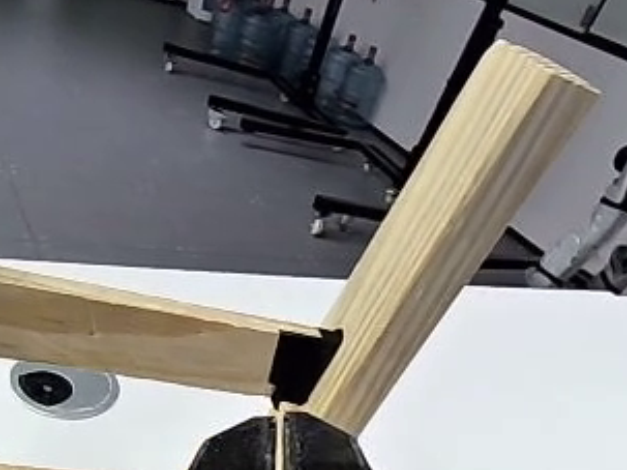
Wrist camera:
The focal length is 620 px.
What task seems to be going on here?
Handling or assembling wooden parts

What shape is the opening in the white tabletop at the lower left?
It is round, appearing as an oval from this angle.

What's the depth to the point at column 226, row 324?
6.8 inches.

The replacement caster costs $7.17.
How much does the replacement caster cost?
The replacement caster costs $7.17.

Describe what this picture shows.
A close-up view shows pale wooden pieces, one with a black end, at a white table above a dark gripper, with a grey floor, wheeled stands and large water bottles in the background.

